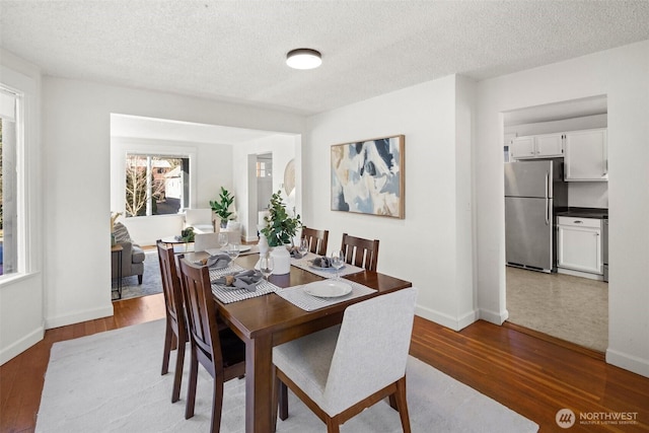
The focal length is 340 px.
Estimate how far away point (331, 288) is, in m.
1.975
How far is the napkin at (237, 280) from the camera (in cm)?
207.2
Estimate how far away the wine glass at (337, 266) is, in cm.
243.8
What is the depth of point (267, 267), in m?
2.262
